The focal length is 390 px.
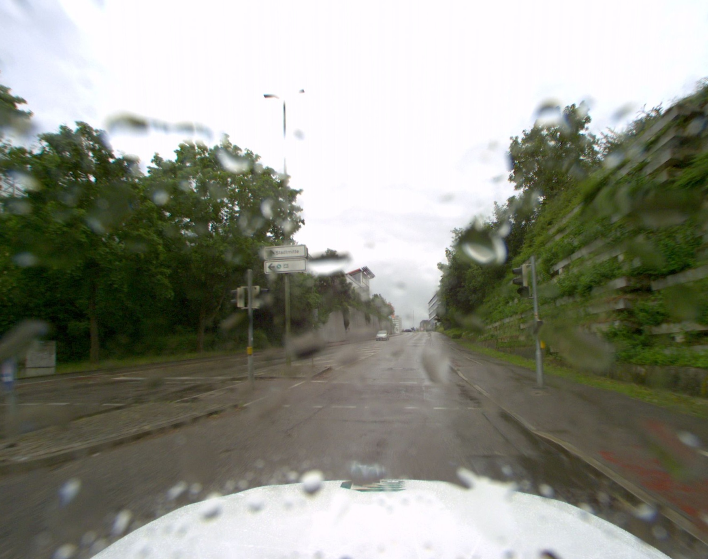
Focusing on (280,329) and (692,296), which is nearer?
(692,296)

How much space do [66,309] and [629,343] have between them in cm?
2681

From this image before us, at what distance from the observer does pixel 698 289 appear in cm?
834

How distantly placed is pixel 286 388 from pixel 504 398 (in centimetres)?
564

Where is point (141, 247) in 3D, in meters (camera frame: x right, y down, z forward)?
(-9.41, -1.27, 18.03)

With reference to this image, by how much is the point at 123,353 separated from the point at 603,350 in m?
25.9

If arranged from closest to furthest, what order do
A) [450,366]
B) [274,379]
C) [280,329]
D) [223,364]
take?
[274,379] → [450,366] → [223,364] → [280,329]

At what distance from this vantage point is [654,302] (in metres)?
9.69

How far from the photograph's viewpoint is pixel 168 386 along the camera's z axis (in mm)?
11729

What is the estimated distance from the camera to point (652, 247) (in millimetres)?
9996

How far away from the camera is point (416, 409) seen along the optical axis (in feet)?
24.5

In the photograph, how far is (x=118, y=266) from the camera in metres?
20.5

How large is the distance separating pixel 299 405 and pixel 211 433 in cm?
243

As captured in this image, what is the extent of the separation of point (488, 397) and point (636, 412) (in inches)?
115

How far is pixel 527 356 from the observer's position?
656 inches

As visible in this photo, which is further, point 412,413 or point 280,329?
point 280,329

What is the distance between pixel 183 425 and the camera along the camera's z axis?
6243 mm

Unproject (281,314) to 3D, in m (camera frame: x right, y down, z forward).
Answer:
(-6.90, 3.41, 37.56)

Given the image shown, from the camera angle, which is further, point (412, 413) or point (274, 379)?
point (274, 379)

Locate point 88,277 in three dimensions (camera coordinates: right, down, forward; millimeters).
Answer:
(-11386, 14, 17382)

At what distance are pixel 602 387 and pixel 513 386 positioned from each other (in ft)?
6.53

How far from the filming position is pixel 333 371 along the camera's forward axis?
15.1 meters

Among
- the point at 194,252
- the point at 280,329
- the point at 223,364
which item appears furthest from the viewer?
the point at 280,329
